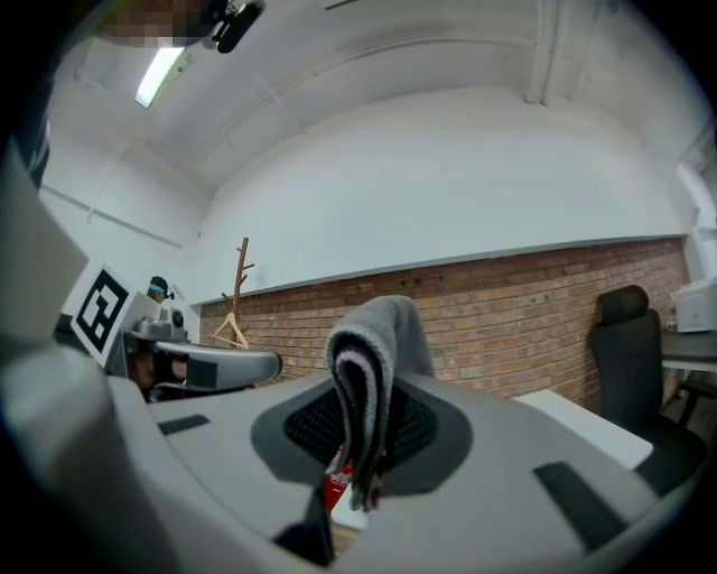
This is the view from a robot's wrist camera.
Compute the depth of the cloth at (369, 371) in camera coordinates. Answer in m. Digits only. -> 0.068
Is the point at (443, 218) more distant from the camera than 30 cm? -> Yes.
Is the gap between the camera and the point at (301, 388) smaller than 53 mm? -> No.
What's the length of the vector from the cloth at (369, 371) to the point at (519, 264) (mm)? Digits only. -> 1006
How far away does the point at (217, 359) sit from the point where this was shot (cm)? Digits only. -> 9.2
